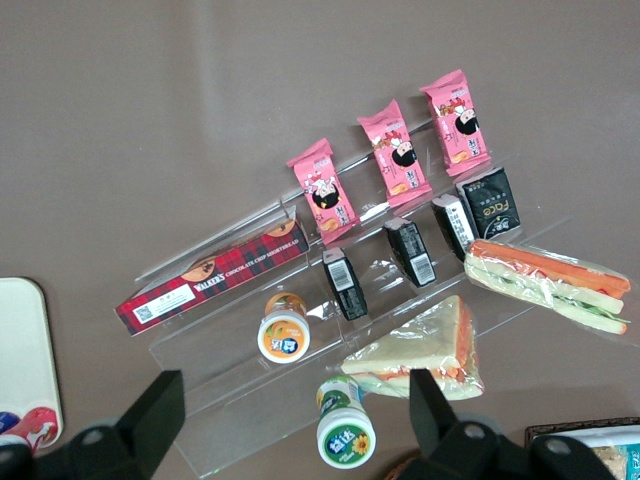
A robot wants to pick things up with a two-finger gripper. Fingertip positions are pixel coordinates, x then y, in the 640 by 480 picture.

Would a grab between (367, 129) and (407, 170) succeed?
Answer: No

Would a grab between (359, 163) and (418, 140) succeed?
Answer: Yes

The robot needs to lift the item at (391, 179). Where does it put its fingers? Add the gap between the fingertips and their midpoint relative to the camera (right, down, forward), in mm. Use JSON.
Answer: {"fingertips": [[367, 169], [418, 155]], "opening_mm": 70, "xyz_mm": [91, -103, 511]}

